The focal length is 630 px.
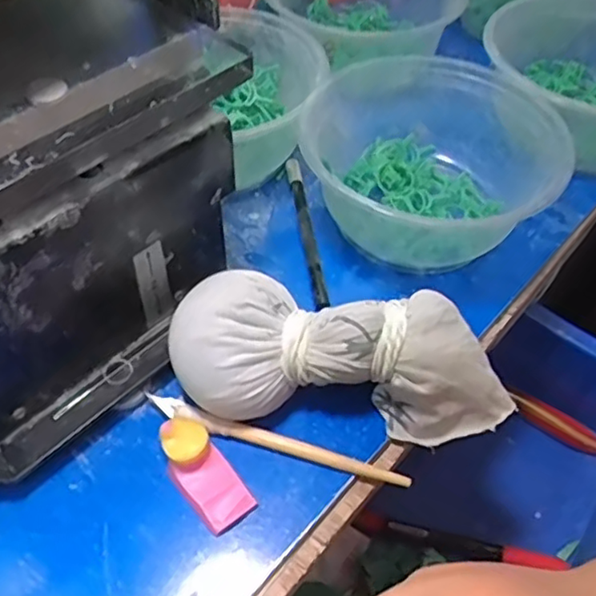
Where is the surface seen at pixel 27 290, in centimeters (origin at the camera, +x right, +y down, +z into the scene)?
(-9.3, -0.3, 21.8)

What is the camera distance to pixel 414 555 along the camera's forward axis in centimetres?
37.7

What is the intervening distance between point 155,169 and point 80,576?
15.7cm

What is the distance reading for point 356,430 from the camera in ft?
0.924

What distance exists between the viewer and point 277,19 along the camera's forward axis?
1.281ft

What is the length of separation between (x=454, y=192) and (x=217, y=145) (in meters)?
0.161

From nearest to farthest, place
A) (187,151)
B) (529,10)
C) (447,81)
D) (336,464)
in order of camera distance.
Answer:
(187,151), (336,464), (447,81), (529,10)

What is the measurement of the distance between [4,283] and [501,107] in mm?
278

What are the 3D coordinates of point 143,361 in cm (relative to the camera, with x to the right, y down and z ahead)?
(-7.0, 2.9, 28.5)

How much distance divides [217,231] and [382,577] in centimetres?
22.2

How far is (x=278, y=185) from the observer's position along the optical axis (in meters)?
0.382

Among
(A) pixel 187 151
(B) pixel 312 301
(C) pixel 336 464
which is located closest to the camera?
(A) pixel 187 151

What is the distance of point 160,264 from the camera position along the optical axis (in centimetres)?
27.4

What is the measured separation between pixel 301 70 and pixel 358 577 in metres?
0.301

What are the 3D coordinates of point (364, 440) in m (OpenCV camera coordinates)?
(0.030, 0.063, 0.279)

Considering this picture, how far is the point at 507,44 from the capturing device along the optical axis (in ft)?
1.470

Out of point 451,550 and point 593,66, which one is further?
point 593,66

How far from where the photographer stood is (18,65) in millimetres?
196

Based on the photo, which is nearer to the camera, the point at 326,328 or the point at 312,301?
the point at 326,328

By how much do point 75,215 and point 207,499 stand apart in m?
0.123

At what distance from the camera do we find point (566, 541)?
0.393m

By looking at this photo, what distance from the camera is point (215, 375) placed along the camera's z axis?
0.255 m

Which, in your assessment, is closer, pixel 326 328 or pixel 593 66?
pixel 326 328
